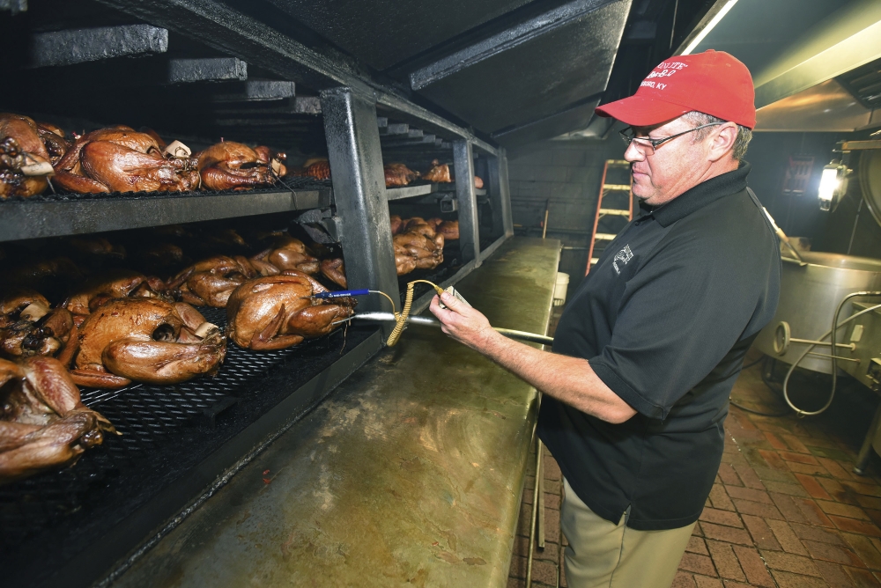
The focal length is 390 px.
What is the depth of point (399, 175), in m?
4.129
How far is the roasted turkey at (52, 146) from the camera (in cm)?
168.4
